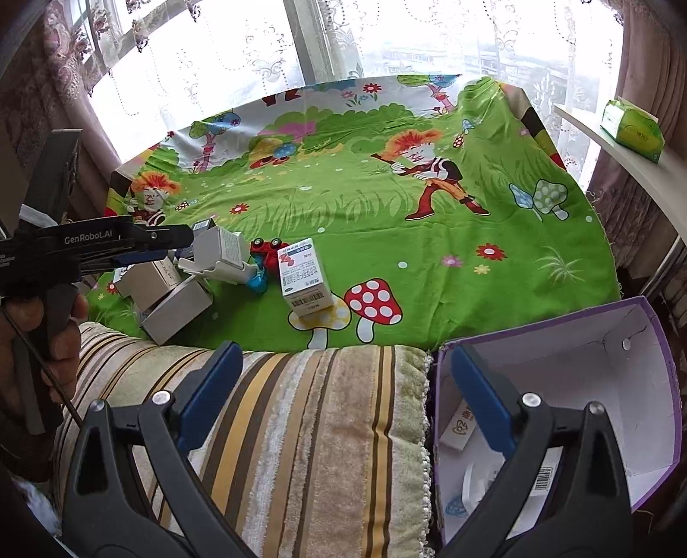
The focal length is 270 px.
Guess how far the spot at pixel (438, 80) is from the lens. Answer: 0.488 m
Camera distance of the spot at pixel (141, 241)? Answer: 0.140 m
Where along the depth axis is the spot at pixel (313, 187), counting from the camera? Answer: 0.429 m
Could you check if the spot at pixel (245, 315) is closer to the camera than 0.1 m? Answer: No
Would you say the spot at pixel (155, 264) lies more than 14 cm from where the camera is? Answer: Yes
